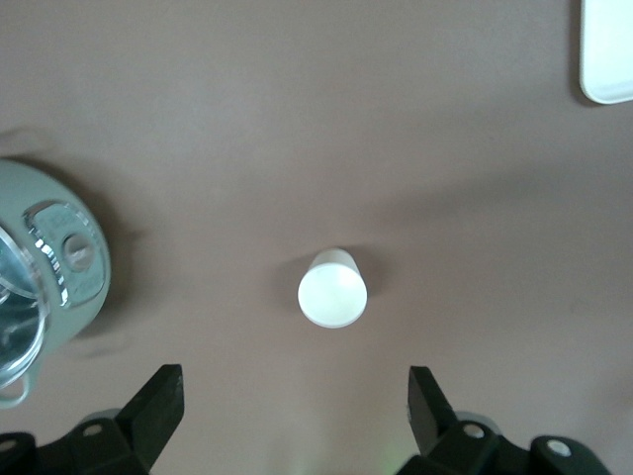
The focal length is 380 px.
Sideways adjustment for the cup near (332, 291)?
Right by 1.0 in.

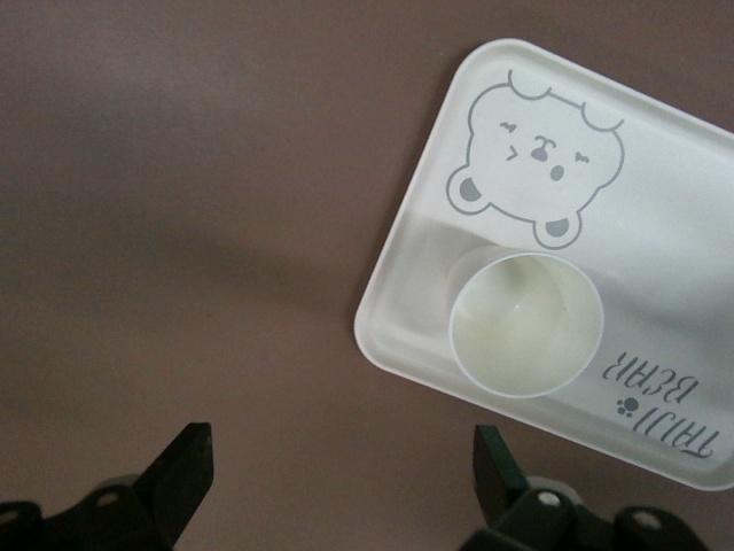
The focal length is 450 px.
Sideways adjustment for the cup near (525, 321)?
Right by 4.5 in.

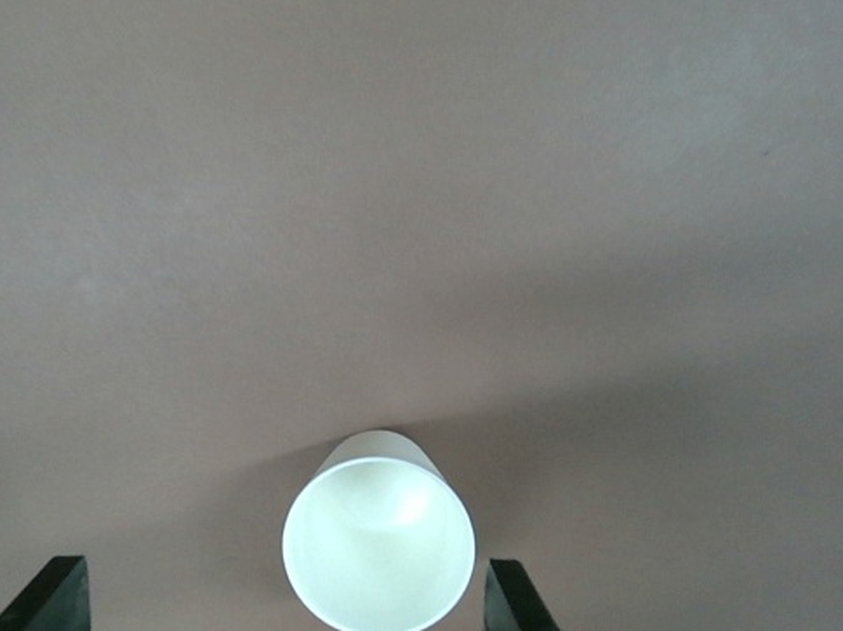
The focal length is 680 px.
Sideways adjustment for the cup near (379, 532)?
Right by 1.4 in.

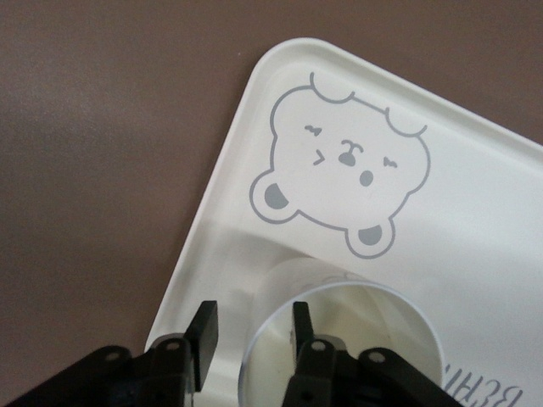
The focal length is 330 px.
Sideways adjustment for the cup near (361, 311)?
Right by 2.4 in.

